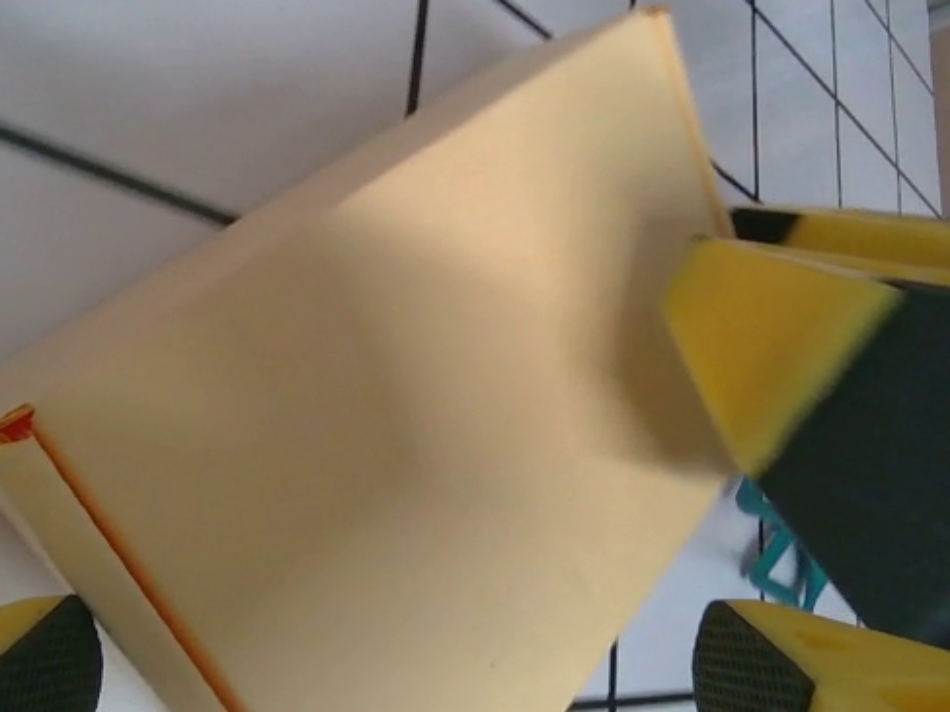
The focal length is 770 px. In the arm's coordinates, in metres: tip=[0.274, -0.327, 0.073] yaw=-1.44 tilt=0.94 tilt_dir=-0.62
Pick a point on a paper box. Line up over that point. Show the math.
Paper box: pixel (393, 447)
Where the gripper would land: (303, 615)
Gap right in the image ≈ 0.013 m
Gap up in the image ≈ 0.023 m
Image right, in the arm's axes = (cos(yaw), sin(yaw)) = (cos(-1.44), sin(-1.44)) = (0.130, -0.991)
Image up, in the arm's axes = (-sin(yaw), cos(yaw)) = (0.991, 0.130)
Move = gap right · image right + gap up · image up = 0.013 · (0.130, -0.991) + 0.023 · (0.991, 0.130) = (0.024, -0.010) m
Goal = tip + move = (0.274, -0.327) + (0.024, -0.010) = (0.298, -0.337) m
Distance to move = √(0.024² + (-0.010)²) = 0.026 m
Lined up already (within 0.02 m)? 0.026 ≥ 0.02, so no
